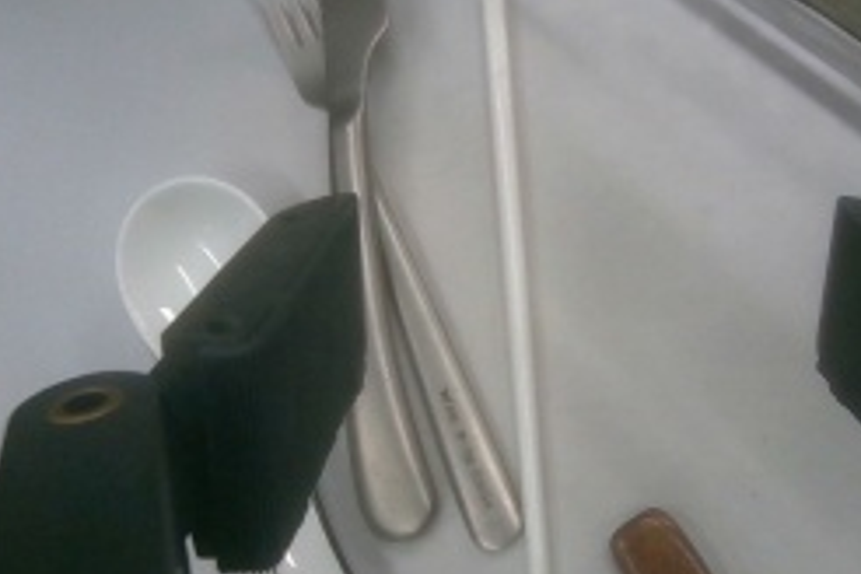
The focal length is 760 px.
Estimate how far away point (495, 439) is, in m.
0.18
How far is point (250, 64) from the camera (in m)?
0.24
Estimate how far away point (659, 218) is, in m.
0.20
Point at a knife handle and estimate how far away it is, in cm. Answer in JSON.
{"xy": [470, 453], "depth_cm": 18.1}
